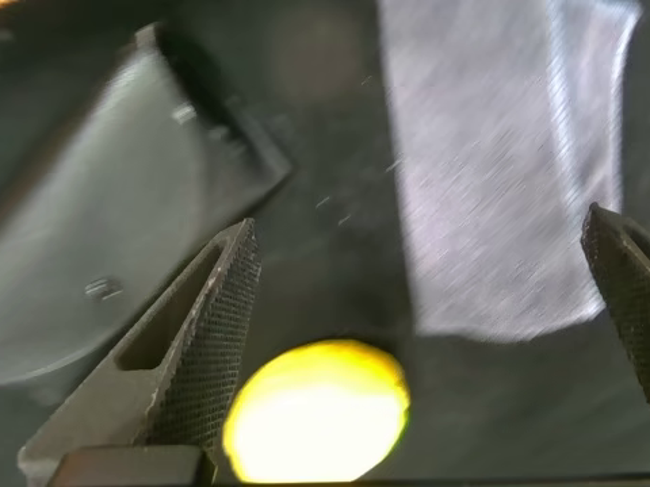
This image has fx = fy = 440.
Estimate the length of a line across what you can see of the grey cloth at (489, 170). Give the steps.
True size ≈ 10.1 cm
Endpoints: (398, 170), (618, 170)
Size in pixels = 618 - 398 = 220 px
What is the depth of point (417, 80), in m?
0.18
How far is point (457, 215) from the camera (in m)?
0.19
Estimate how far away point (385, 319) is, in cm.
22.3
